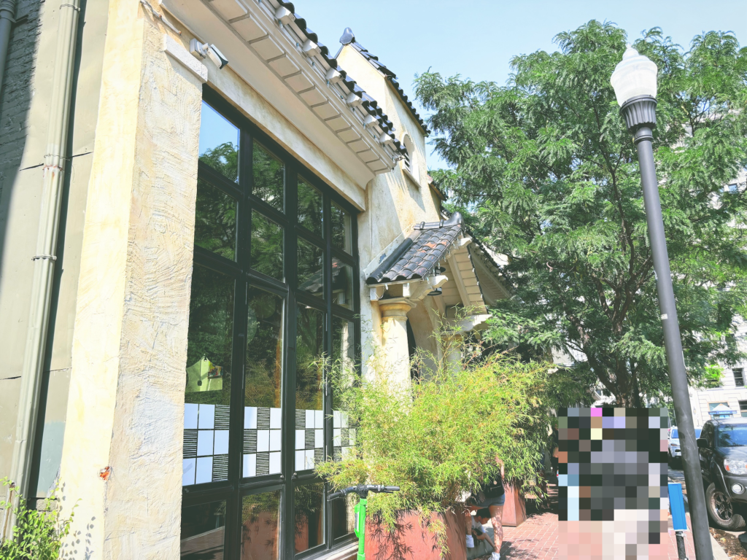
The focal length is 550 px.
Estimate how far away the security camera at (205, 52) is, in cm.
512.9
